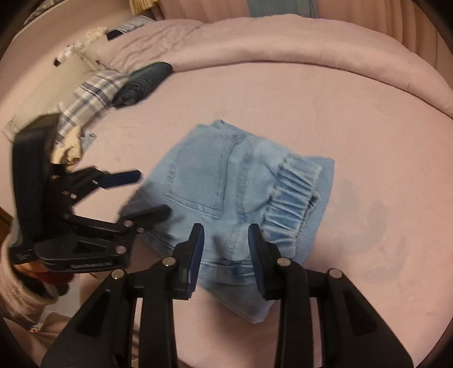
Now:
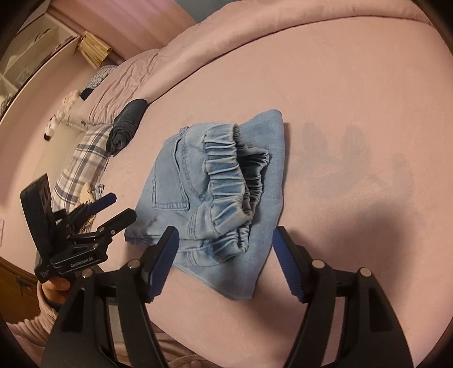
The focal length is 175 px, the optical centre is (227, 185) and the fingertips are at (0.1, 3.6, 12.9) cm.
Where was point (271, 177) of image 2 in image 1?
[314, 221]
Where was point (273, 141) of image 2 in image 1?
[325, 189]
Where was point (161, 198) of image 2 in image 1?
[180, 190]
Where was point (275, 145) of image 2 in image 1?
[325, 193]
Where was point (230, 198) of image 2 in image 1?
[286, 231]
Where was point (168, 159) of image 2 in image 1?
[211, 156]
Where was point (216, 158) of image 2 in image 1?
[289, 189]
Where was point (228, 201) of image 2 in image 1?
[283, 234]
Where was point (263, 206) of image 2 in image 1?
[299, 246]
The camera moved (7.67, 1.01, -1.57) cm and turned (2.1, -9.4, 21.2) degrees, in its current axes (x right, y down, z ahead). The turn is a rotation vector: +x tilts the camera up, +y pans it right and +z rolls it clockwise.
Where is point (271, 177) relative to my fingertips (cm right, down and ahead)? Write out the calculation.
In image 1: (314, 221)
Lens distortion: too large to triangulate
Depth: about 15.1 cm
Right of the camera = (x - centre x) * depth / focal length = (271 - 227) * 15.1 / 175 = 3.8 cm
Down from the camera = (y - centre y) * depth / focal length = (177 - 185) * 15.1 / 175 = -0.7 cm
From the fingertips = (right, down, depth) - fingertips = (3.8, -0.7, 15.1) - (0.1, 3.6, 12.9) = (3.7, -4.3, 2.2) cm
Is that point where the fingertips would close? no
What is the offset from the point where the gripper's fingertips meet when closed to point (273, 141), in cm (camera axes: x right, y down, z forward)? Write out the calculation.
In image 1: (325, 189)
Lens distortion: too large to triangulate
Depth: about 16.0 cm
Right of the camera: about 4.5 cm
Down from the camera: about -4.2 cm
From the fingertips = (right, down, depth) - fingertips = (4.5, -4.2, 16.0) - (0.1, 3.6, 12.9) = (4.4, -7.8, 3.1) cm
Is that point where the fingertips would close? no
